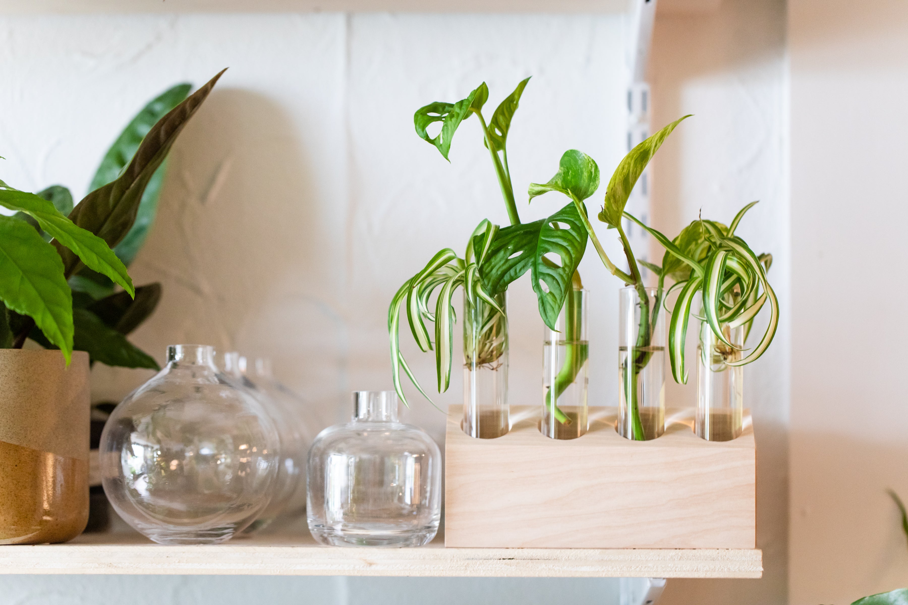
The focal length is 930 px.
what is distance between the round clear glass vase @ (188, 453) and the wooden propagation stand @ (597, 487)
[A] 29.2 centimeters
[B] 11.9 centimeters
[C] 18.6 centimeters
A
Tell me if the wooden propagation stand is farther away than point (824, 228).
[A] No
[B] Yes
A
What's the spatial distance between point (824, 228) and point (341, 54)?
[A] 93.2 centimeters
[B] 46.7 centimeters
B
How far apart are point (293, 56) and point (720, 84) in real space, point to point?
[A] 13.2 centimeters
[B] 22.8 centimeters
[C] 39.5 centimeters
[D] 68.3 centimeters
C
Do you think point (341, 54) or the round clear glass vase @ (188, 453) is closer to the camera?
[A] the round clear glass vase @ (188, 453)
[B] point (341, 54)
A
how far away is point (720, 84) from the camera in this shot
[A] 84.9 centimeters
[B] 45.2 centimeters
A
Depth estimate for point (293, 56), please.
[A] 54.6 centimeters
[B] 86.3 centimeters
B
